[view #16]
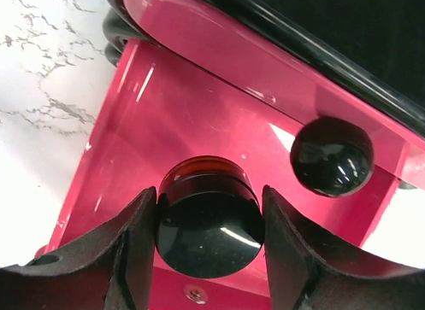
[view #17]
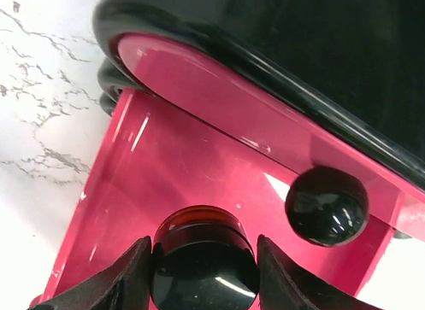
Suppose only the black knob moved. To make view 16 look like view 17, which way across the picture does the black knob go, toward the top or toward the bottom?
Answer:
toward the bottom
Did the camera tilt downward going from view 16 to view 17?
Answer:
no
